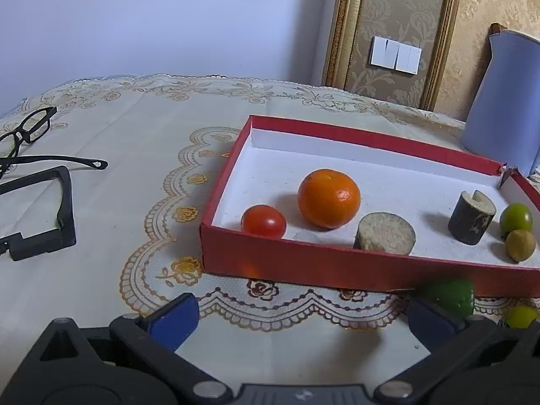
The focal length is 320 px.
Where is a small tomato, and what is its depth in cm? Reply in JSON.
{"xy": [263, 221], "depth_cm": 18.6}
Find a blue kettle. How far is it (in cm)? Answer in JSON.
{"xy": [525, 100], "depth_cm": 37.7}
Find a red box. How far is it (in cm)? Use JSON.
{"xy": [380, 269], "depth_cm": 16.6}
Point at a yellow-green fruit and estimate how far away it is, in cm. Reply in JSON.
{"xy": [521, 316], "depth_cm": 14.5}
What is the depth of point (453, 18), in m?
0.796
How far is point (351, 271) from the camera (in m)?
0.168
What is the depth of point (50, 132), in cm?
30.3
